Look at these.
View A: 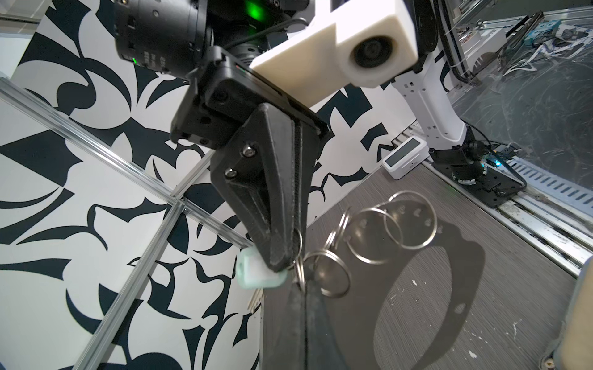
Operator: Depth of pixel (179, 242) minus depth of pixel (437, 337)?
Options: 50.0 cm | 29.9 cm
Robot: 29.9 cm
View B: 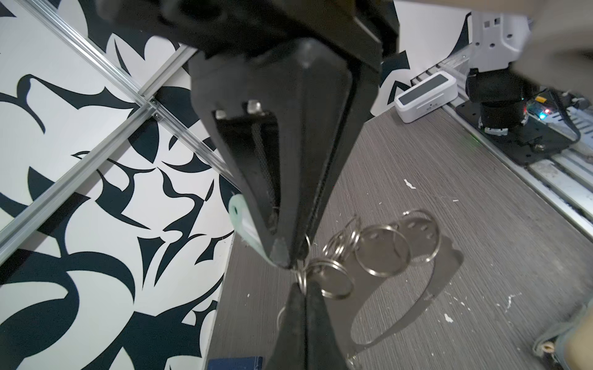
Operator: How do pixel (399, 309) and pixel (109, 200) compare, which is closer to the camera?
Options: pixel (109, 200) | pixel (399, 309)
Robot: pixel (399, 309)
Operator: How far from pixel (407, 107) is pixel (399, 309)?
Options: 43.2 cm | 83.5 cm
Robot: 43.2 cm
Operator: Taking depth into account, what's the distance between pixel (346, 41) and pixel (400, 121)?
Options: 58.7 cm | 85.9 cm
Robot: 58.7 cm
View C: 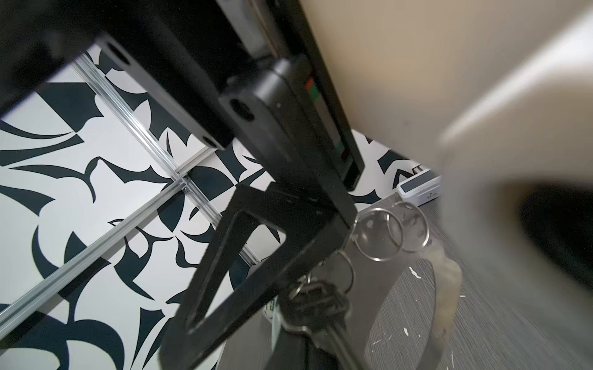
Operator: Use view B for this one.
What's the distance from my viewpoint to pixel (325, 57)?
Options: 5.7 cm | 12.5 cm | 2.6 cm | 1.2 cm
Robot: 5.7 cm
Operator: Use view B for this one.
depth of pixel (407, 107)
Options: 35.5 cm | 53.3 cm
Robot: 53.3 cm
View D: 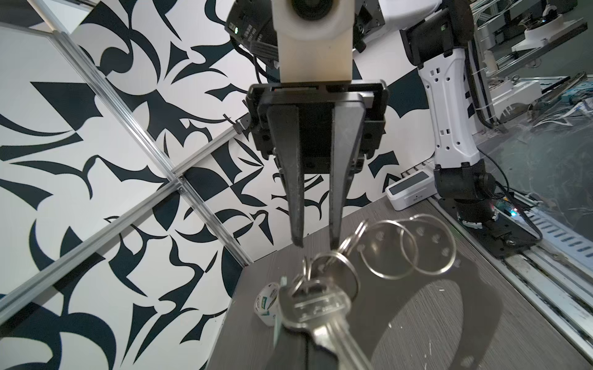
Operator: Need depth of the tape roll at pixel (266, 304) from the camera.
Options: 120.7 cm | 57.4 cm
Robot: 57.4 cm
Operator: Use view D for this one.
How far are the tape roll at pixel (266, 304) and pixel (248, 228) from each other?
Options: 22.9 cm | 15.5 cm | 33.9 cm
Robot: 33.9 cm
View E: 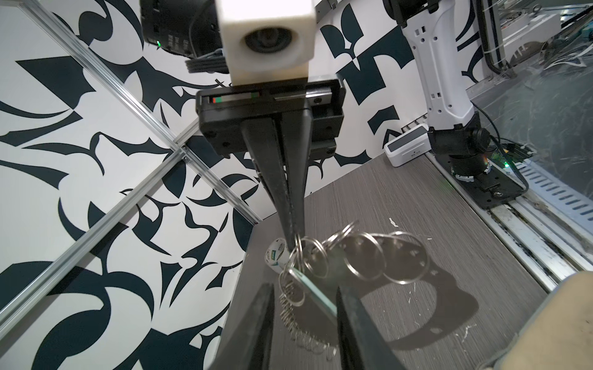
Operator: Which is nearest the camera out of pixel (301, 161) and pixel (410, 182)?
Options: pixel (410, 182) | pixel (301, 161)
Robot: pixel (301, 161)
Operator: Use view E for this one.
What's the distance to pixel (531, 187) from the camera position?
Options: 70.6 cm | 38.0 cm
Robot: 38.0 cm
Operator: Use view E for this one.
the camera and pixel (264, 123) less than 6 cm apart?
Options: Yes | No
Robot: No
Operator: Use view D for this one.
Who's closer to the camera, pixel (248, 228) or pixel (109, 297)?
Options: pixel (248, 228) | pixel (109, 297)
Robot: pixel (109, 297)
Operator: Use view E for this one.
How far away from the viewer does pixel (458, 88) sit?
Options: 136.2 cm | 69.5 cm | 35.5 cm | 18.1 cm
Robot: 35.5 cm
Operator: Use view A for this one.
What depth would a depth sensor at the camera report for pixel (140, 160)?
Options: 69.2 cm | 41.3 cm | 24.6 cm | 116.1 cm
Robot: 69.2 cm
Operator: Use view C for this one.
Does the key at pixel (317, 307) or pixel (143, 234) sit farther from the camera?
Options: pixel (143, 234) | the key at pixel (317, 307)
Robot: pixel (143, 234)
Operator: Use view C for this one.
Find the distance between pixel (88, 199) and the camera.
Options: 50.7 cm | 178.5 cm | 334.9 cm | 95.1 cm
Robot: 50.7 cm
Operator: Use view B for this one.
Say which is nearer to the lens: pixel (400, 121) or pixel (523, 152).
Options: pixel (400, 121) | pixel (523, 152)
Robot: pixel (523, 152)
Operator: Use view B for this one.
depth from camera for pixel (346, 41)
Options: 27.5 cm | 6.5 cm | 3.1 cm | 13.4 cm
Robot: 6.5 cm
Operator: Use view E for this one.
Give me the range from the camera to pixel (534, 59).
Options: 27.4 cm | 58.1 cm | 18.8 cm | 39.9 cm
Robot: 58.1 cm
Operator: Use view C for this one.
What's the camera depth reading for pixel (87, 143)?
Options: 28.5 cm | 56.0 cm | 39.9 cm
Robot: 56.0 cm
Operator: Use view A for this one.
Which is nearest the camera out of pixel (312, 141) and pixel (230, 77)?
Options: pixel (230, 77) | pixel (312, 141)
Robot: pixel (230, 77)
